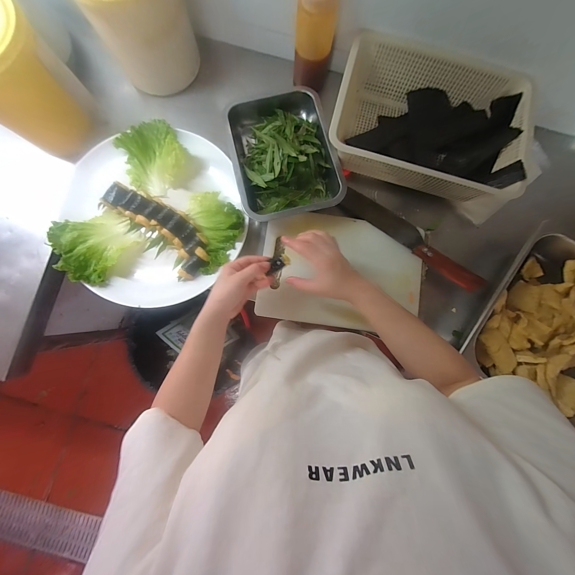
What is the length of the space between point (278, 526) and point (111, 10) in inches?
25.48

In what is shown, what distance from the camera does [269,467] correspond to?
0.616 feet

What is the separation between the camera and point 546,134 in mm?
514

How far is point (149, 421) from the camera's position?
297 mm

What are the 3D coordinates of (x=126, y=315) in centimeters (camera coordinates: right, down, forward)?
(-56.8, 9.8, 87.9)

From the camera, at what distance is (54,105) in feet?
1.439

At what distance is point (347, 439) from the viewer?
207mm

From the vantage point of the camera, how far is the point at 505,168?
0.444 meters

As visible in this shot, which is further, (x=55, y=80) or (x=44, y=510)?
(x=44, y=510)

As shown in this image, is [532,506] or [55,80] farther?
[55,80]

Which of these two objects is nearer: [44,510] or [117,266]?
[117,266]

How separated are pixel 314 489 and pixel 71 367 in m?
1.629

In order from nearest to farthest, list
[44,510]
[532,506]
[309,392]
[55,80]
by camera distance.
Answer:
1. [532,506]
2. [309,392]
3. [55,80]
4. [44,510]

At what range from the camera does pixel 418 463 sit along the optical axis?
180mm

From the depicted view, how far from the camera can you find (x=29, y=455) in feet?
4.020

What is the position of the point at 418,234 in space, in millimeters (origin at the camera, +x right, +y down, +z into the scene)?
(257, -104, 489)

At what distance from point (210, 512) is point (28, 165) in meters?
0.840

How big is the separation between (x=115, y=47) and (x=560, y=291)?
91.3 cm

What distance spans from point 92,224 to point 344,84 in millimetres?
513

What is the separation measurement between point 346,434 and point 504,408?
188 mm

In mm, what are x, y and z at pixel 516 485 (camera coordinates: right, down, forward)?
(152, 132, 166)

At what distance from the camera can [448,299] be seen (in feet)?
1.636

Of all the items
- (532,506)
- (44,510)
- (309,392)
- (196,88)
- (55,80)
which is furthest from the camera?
(44,510)
